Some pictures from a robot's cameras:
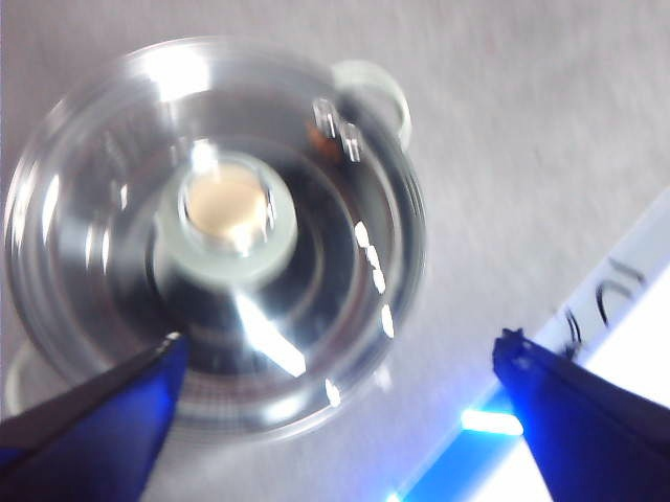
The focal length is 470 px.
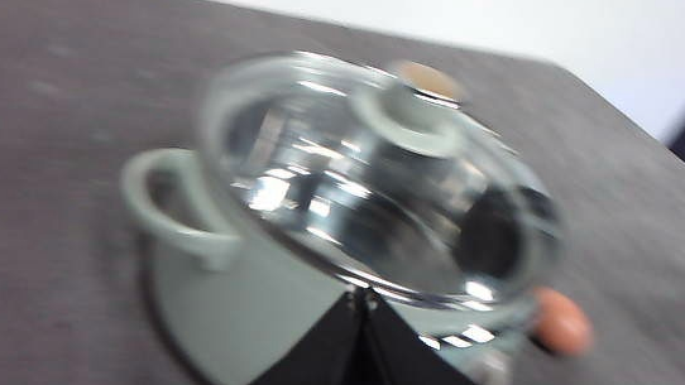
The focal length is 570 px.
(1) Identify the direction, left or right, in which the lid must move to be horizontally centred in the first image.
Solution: right
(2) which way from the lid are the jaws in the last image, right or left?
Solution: left
